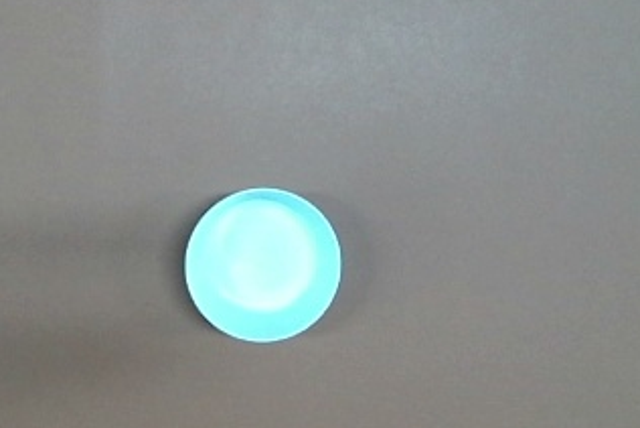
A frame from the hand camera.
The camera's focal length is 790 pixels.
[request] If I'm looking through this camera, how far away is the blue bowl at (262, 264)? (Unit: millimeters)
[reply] Depth: 632 millimeters.
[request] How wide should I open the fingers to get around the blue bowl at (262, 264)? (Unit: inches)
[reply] The blue bowl at (262, 264): about 4.8 inches.
